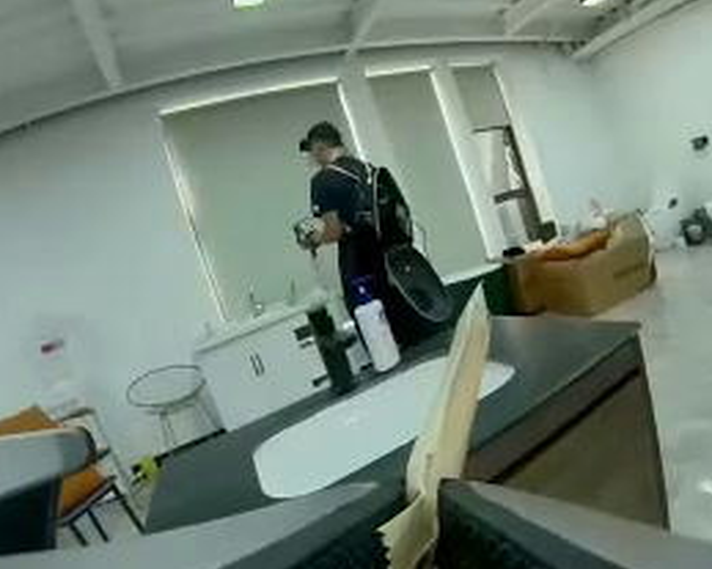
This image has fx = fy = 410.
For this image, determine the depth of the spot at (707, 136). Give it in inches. Somewhere near 131.1 in.
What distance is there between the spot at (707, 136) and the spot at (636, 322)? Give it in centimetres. Straight line: 452.6 cm.
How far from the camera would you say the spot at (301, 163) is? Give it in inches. Its depth is about 140.1 in.
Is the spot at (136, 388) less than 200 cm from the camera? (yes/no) No.
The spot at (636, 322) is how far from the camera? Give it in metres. The depth is 0.619 m.
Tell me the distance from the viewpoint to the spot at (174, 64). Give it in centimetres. That's 294.2 cm.
